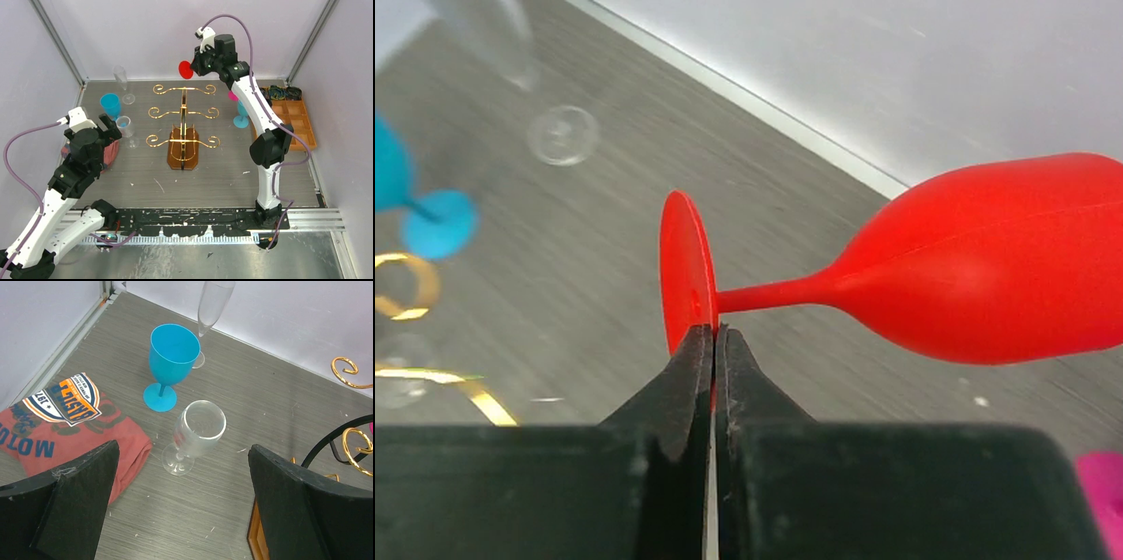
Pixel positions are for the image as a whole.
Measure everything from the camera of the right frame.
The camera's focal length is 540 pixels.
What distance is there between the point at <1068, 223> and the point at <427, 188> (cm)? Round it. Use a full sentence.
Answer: The distance of the point at <1068, 223> from the point at <427, 188> is about 57 cm.
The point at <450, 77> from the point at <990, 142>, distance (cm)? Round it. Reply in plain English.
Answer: Straight-line distance, the point at <450, 77> to the point at <990, 142>: 55 cm.
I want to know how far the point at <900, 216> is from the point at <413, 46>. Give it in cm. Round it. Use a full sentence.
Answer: distance from the point at <900, 216> to the point at <413, 46> is roughly 66 cm
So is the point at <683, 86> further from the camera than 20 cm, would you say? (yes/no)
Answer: yes
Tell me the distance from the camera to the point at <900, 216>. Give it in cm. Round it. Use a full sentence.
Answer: The point at <900, 216> appears at a camera distance of 15 cm.
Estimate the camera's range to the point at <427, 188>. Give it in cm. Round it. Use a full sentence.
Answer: Along the camera's viewing axis, the point at <427, 188> is 52 cm out.
